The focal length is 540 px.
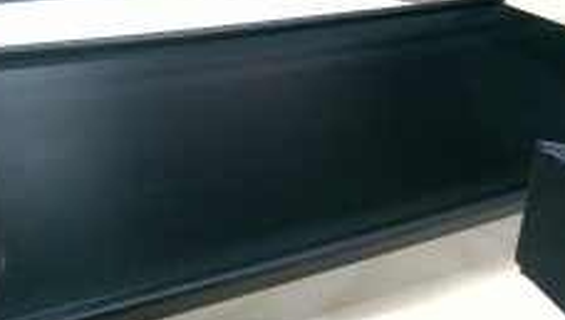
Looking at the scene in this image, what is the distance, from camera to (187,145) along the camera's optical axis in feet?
0.663

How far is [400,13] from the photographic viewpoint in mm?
348

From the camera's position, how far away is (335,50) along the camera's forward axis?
0.292m

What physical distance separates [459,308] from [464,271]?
0.016 metres

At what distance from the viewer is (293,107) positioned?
0.767 ft

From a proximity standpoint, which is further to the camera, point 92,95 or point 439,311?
point 92,95

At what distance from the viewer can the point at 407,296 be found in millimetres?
168

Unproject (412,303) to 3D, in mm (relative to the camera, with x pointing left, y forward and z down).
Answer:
(-37, 165, 41)

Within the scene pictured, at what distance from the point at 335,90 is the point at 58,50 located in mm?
138

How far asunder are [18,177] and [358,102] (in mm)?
145

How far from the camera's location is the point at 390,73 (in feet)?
0.903

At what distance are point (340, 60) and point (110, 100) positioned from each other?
0.122 meters

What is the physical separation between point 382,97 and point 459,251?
86 millimetres

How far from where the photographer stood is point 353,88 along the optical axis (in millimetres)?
256

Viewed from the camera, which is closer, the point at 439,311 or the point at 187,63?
the point at 439,311

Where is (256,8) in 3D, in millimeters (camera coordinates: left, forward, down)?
(18, 352, -101)

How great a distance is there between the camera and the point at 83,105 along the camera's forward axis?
0.719ft

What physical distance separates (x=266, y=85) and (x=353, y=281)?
11.1 cm

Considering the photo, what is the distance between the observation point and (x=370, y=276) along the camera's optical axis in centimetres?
17.3

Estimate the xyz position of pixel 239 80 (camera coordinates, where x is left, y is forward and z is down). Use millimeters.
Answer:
(21, 252, -38)
